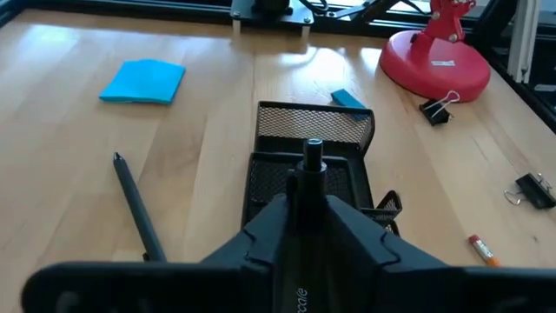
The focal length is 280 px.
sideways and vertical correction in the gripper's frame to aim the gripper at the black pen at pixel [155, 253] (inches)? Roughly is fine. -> To line the gripper up with the black pen at pixel [155, 253] in its own frame, it should move 4 in left and 3 in down.
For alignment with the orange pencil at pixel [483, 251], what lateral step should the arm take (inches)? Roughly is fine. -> 6 in right to line up with the orange pencil at pixel [483, 251].
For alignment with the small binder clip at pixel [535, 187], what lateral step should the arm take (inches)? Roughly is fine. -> 9 in right to line up with the small binder clip at pixel [535, 187].
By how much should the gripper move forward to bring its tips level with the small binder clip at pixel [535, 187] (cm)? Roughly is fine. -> Close to 15 cm.
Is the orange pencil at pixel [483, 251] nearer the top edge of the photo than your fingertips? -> No.
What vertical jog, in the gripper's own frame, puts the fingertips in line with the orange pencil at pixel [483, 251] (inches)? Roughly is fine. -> The up/down move of the end effector in its own frame that lines it up with the orange pencil at pixel [483, 251] is 4 in down.
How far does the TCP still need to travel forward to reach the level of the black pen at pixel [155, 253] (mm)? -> 66 mm along the approach axis.
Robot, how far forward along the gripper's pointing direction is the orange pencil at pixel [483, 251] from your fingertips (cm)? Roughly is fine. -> The orange pencil at pixel [483, 251] is 9 cm ahead.
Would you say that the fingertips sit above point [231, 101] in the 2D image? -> No.
